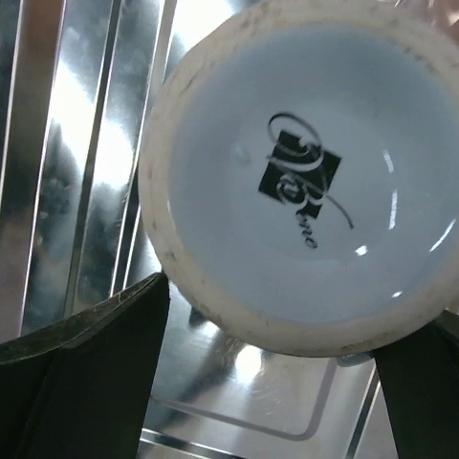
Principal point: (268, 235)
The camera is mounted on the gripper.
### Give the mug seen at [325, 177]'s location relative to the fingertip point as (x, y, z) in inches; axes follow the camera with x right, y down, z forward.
(0.5, -1.2, -2.9)

